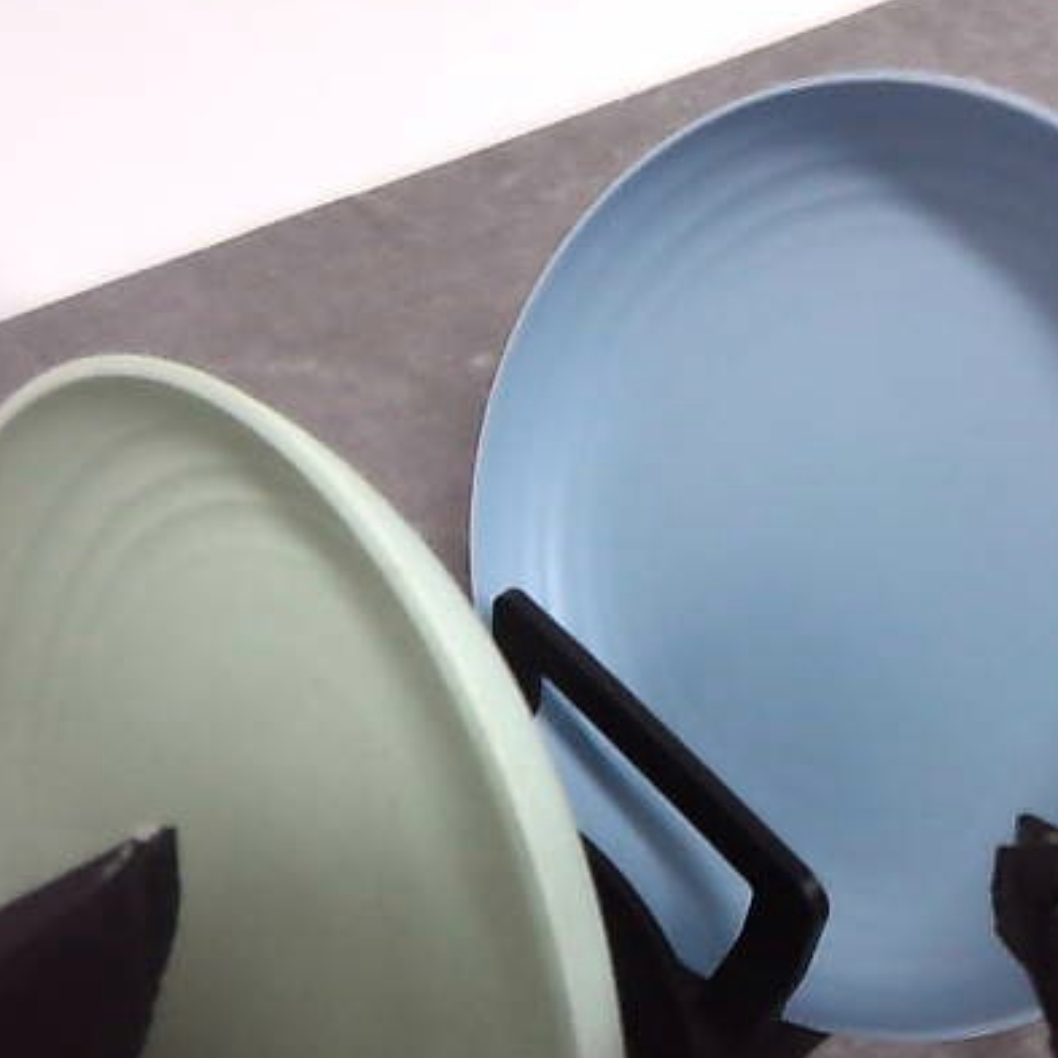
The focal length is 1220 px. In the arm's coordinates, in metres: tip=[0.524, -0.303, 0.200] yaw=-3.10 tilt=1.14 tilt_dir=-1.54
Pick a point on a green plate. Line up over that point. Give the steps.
Green plate: pixel (230, 830)
Spot straight below the gripper: (595, 961)
Gap right in the image: about -0.061 m
Gap up in the image: about 0.046 m
Image right, in the arm's axes = (cos(yaw), sin(yaw)) = (cos(-3.10), sin(-3.10)) = (-0.999, -0.042)
Image up, in the arm's axes = (-sin(yaw), cos(yaw)) = (0.042, -0.999)
Move = gap right * image right + gap up * image up = -0.061 * (-0.999, -0.042) + 0.046 * (0.042, -0.999) = (0.063, -0.043) m
Goal = tip + move = (0.524, -0.303) + (0.063, -0.043) = (0.587, -0.346) m
Distance to move = sqrt(0.063^2 + (-0.043)^2) = 0.076 m
Lined up before moving (within 0.02 m)? 0.076 >= 0.02, so no
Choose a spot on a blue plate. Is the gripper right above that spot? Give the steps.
Blue plate: pixel (900, 534)
Spot straight below the gripper: (595, 961)
Gap right in the image: about 0.067 m
Gap up in the image: about 0.124 m
Image right, in the arm's axes = (cos(yaw), sin(yaw)) = (cos(-3.10), sin(-3.10)) = (-0.999, -0.042)
Image up, in the arm's axes = (-sin(yaw), cos(yaw)) = (0.042, -0.999)
Move = gap right * image right + gap up * image up = 0.067 * (-0.999, -0.042) + 0.124 * (0.042, -0.999) = (-0.062, -0.127) m
Goal = tip + move = (0.524, -0.303) + (-0.062, -0.127) = (0.462, -0.430) m
Distance to move = sqrt((-0.062)^2 + (-0.127)^2) = 0.141 m
Lined up (within 0.02 m)? 0.141 >= 0.02, so no
